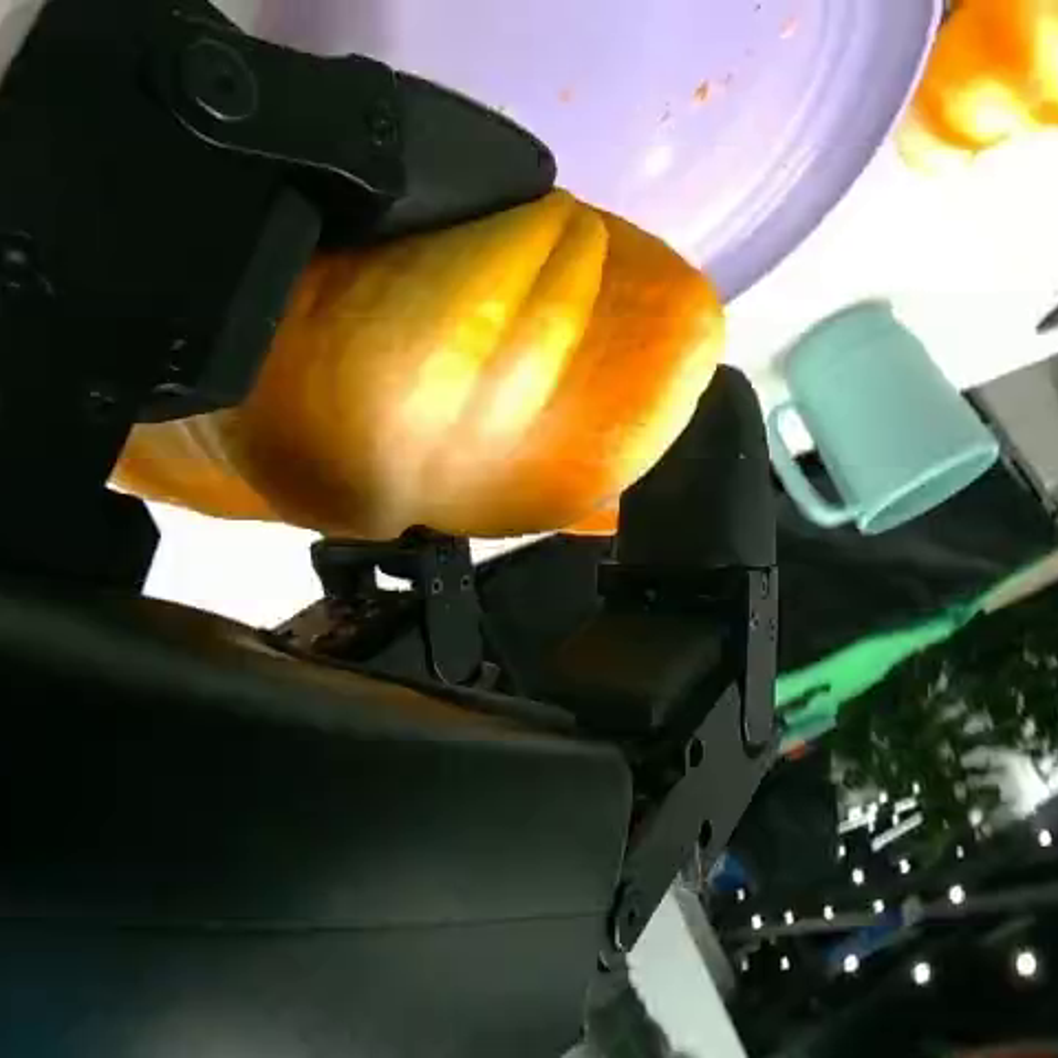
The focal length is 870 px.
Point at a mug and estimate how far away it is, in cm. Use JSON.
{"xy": [878, 433], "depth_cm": 40.2}
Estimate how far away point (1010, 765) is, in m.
3.922
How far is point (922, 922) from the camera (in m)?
4.695
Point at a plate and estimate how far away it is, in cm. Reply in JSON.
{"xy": [668, 111], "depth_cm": 24.3}
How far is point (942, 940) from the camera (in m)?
4.659
